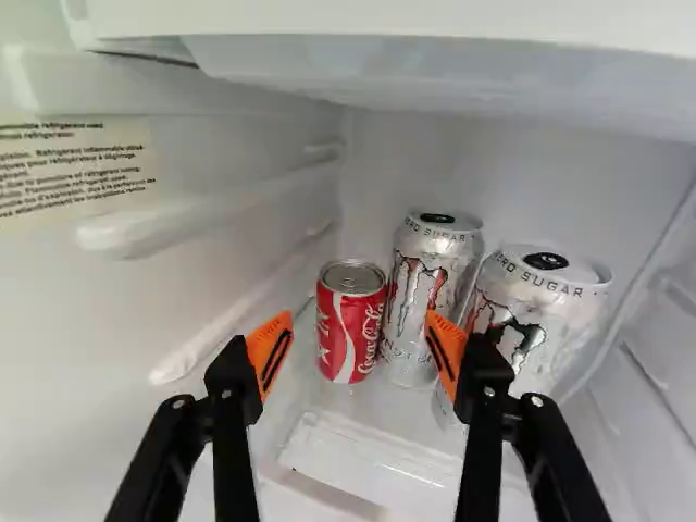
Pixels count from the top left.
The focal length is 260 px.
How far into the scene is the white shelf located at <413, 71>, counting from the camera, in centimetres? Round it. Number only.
7

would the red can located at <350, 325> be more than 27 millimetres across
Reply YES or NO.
YES

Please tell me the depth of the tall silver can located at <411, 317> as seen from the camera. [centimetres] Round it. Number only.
19

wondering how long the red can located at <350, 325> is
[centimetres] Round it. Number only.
11

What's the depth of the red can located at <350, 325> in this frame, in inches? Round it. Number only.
8

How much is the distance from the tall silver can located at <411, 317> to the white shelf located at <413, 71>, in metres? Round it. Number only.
0.15

